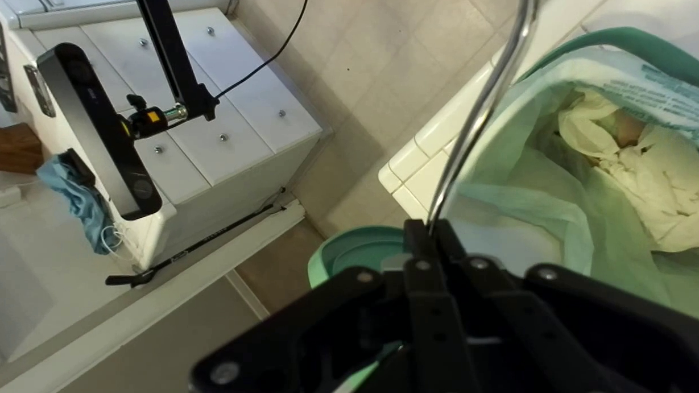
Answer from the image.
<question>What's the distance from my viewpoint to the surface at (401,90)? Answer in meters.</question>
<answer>Around 1.74 metres.</answer>
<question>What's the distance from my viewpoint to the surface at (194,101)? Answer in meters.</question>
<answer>Around 0.48 metres.</answer>
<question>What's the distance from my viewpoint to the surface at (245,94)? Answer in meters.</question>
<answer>Around 1.78 metres.</answer>
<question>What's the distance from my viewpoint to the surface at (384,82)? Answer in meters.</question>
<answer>Around 1.77 metres.</answer>
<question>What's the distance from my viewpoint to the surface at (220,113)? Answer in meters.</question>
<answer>Around 1.66 metres.</answer>
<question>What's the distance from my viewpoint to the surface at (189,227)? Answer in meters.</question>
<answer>Around 1.59 metres.</answer>
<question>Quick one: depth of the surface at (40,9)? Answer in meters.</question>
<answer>Around 1.42 metres.</answer>
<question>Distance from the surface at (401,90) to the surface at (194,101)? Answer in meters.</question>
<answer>Around 1.37 metres.</answer>
